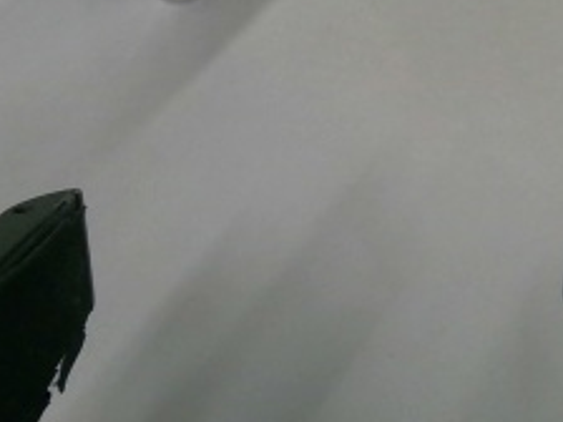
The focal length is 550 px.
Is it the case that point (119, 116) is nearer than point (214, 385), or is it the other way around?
point (214, 385)

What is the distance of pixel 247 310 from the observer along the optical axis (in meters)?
0.137

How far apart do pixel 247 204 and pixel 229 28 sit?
0.062 m

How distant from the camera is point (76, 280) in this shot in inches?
3.30

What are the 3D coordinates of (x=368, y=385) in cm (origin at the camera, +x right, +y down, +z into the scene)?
(2.1, 4.1, 13.2)

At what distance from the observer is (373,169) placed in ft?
0.508

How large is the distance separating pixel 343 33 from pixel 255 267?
0.272 ft

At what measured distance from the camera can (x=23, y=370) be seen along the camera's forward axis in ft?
0.232

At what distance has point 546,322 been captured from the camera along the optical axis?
0.461 ft

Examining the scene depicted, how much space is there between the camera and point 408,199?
152 mm

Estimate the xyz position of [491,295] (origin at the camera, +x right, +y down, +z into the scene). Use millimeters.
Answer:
(54, 22, 143)

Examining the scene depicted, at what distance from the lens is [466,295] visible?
142 millimetres

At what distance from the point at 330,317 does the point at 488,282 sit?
43mm

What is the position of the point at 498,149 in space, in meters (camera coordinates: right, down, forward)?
(0.064, -0.018, 0.160)

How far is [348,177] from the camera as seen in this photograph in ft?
0.503

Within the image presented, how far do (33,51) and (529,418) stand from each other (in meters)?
0.170

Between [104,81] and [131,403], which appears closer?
[131,403]

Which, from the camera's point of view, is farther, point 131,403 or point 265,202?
point 265,202

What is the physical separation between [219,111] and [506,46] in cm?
9.6

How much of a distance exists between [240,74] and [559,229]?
101 millimetres

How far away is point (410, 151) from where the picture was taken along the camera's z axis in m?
0.158
